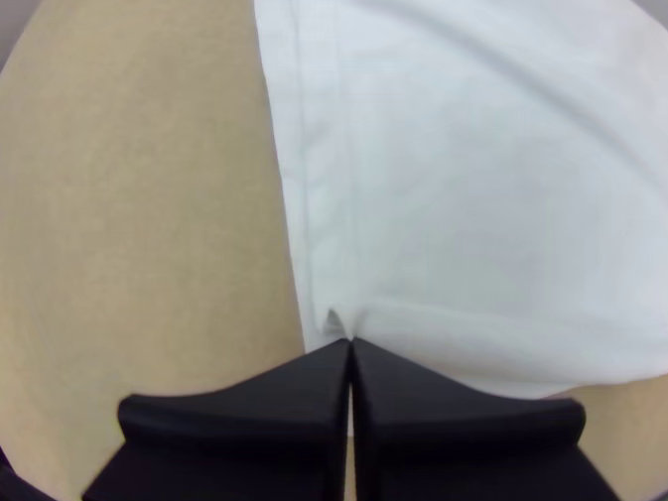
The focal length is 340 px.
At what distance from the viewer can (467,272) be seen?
18.0 cm

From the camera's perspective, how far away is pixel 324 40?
0.199 m

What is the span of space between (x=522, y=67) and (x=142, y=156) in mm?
271

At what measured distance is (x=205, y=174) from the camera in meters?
0.182

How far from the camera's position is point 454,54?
0.202m

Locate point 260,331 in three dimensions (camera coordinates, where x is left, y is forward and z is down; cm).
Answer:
(3.8, 17.1, 4.2)

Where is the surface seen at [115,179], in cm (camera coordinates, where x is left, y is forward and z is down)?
(13.7, 18.0, -4.5)

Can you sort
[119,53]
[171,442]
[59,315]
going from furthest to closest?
[119,53] > [59,315] > [171,442]

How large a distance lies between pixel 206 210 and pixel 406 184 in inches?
4.38

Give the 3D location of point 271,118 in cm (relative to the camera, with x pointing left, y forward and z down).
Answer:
(3.7, 18.9, -7.7)

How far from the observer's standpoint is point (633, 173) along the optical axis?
0.198 meters

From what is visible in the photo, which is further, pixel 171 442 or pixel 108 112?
pixel 108 112

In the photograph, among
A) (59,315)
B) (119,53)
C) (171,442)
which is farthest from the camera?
(119,53)

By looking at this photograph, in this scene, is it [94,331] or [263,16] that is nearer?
[94,331]

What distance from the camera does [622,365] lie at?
0.571 feet

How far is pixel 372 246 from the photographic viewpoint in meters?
0.180

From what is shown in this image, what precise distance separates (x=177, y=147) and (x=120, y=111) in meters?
0.062

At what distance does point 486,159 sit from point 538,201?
1.72 inches

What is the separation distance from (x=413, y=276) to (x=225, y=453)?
151mm

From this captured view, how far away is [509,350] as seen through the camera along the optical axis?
6.71 inches

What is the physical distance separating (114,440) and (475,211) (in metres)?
0.262

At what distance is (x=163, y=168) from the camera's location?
0.182m
